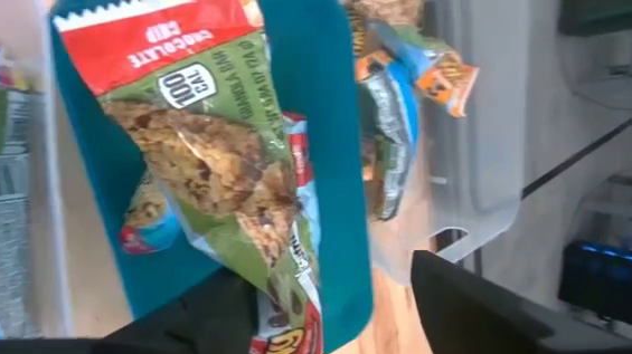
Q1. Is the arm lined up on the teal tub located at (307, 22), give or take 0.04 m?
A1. No

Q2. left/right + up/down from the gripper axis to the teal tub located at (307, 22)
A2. 0.008 m left, 0.076 m up

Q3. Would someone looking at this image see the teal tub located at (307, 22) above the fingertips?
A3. Yes

